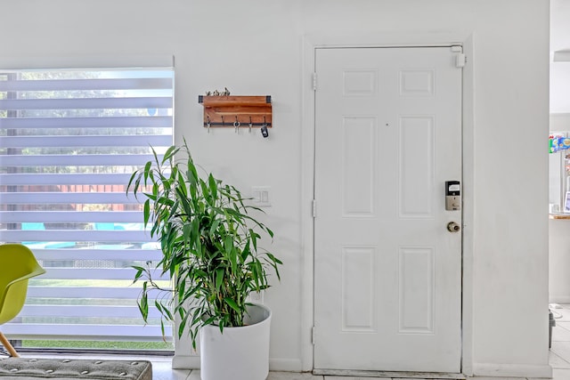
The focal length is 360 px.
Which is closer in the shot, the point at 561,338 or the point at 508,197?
the point at 508,197

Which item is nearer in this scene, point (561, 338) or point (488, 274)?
point (488, 274)

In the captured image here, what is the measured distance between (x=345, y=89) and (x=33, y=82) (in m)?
2.14

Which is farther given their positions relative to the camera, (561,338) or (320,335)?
(561,338)

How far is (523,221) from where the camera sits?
222cm

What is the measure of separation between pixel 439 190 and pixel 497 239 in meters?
0.48

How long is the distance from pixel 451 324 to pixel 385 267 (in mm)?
534

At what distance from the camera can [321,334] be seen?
89.4 inches

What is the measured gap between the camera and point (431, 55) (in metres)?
2.22

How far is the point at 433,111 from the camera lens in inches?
87.5

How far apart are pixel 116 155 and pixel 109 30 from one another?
82cm

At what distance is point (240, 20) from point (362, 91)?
0.91 m

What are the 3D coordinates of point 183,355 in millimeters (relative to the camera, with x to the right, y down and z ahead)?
(-653, 1071, 2312)

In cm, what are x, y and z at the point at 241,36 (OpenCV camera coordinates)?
(-28, -98, 229)

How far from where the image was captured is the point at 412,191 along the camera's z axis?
7.34 ft

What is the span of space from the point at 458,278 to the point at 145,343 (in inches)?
87.1

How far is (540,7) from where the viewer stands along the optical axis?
2.19m

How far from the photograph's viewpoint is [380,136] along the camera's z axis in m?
2.24

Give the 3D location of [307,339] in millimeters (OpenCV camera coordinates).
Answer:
(144, 950, 2271)

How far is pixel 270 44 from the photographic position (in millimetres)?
2283

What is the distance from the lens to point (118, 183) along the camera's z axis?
2.46 m
